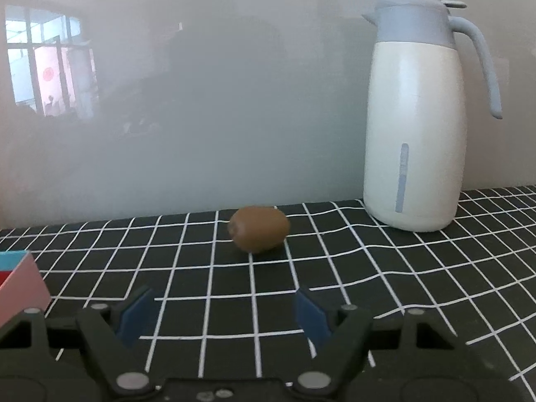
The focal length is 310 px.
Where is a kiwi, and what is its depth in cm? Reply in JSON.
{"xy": [259, 233], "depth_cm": 29.5}
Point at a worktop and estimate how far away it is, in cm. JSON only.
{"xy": [418, 295], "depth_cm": 22.1}
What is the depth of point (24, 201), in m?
0.46
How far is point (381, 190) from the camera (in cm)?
31.6
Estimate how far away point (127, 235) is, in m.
0.38
